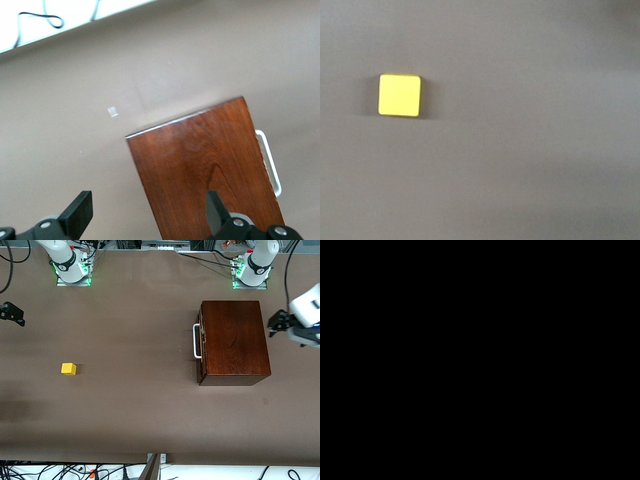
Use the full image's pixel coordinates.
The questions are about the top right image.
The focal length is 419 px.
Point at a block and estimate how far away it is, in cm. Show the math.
Pixel: (400, 94)
Edges: (378, 95), (420, 95)
Apparent size = 420 − 378 = 42 px
Real size ≈ 5.2 cm
Depth = focal length × real size / apparent size = 419 × 5.2 / 42 = 51.9 cm
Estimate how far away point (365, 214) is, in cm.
59.6
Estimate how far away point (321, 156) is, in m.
0.585
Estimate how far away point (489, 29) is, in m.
0.556
